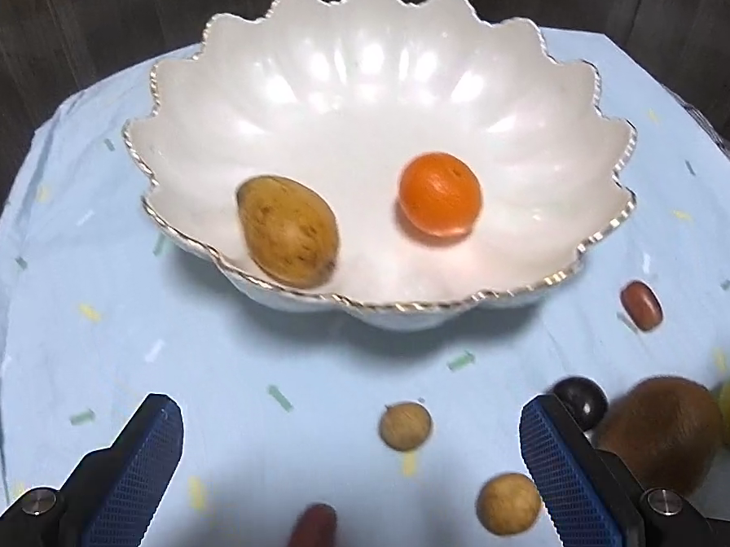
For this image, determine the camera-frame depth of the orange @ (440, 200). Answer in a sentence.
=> Seen from the camera, the orange @ (440, 200) lies at a depth of 250 mm.
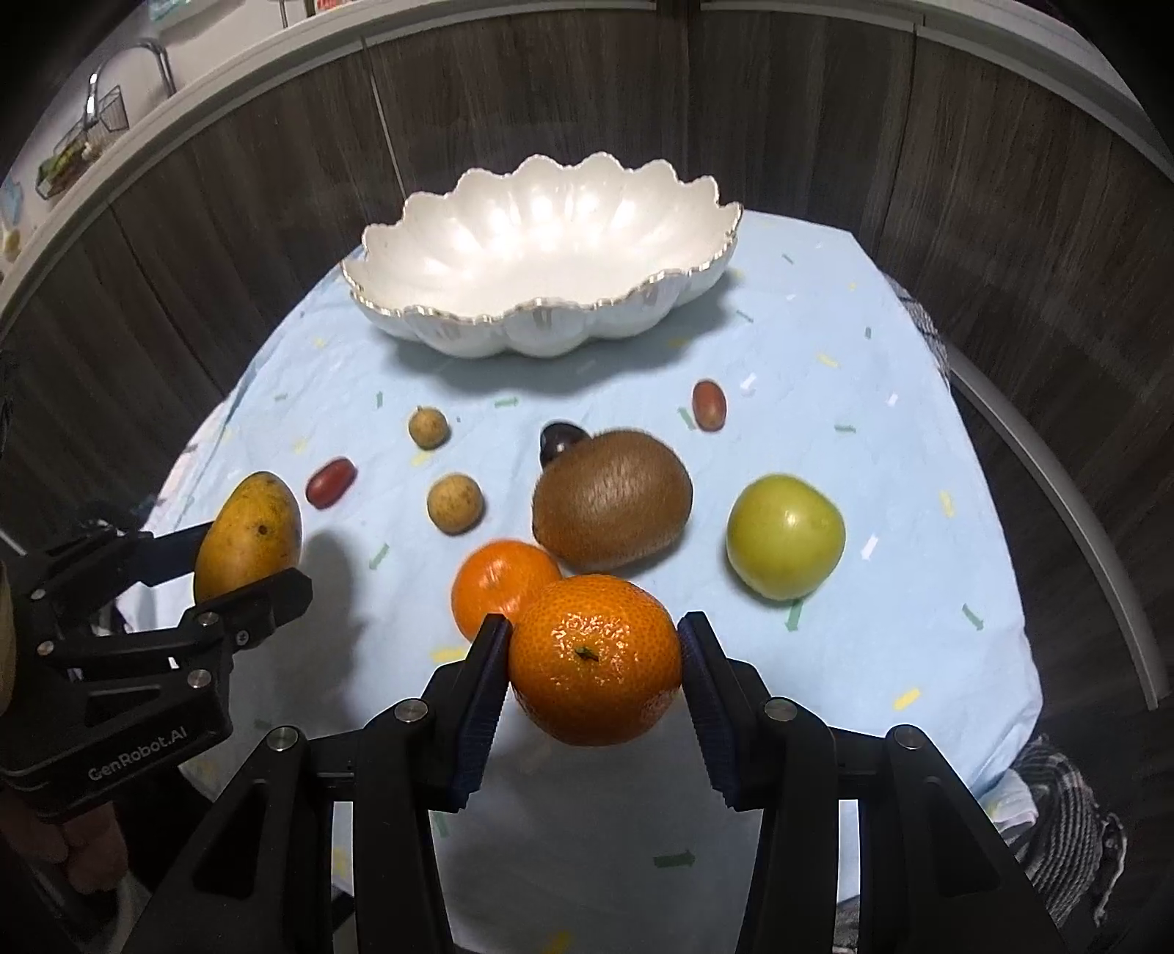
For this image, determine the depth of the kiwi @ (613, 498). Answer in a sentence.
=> Seen from the camera, the kiwi @ (613, 498) lies at a depth of 158 mm.
